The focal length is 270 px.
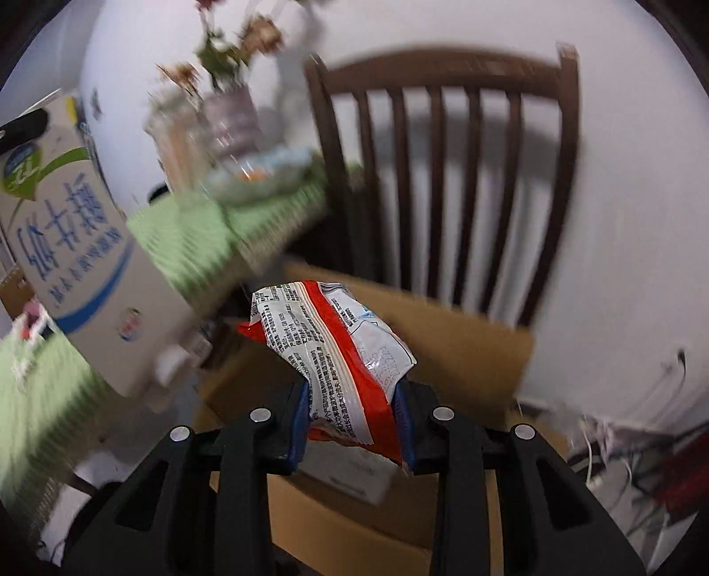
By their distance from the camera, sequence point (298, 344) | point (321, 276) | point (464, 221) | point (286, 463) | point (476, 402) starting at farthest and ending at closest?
point (464, 221)
point (321, 276)
point (476, 402)
point (298, 344)
point (286, 463)

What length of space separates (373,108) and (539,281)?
0.415 m

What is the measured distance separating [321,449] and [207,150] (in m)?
0.618

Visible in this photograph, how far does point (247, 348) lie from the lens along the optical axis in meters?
0.333

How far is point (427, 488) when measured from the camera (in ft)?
1.023

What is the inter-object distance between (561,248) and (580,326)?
8.12 inches

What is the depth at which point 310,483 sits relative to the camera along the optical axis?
339 mm

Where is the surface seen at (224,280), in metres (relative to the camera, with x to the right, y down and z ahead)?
(-0.160, -0.018, 0.314)

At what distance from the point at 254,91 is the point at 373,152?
43.4 cm

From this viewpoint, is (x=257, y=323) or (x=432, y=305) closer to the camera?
(x=257, y=323)

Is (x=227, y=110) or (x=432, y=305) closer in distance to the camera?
(x=432, y=305)

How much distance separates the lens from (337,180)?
1.375 feet

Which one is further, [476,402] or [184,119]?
[184,119]

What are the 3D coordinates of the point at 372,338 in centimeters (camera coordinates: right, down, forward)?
(0.8, 1.8, 11.5)

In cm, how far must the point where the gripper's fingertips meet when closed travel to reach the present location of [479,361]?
16.1

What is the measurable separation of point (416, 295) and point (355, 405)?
0.417m

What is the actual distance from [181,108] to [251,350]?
19.49 inches

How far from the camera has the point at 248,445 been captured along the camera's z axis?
0.199 ft

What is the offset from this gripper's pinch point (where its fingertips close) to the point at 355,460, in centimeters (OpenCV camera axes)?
(0.3, 21.2, 22.9)

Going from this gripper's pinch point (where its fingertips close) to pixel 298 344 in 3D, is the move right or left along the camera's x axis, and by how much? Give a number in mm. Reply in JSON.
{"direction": "left", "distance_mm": 23}

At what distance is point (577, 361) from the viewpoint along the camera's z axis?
50.0cm

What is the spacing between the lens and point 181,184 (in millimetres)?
466

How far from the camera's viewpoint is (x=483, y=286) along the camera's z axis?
39.7 centimetres

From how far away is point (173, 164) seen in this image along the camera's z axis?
0.436 m

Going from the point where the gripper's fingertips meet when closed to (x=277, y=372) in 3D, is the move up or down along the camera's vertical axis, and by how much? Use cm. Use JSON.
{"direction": "down", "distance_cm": 7.6}

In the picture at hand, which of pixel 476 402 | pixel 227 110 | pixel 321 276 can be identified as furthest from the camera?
pixel 227 110

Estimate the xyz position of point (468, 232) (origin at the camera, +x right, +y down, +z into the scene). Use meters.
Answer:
(0.166, -0.090, 0.363)
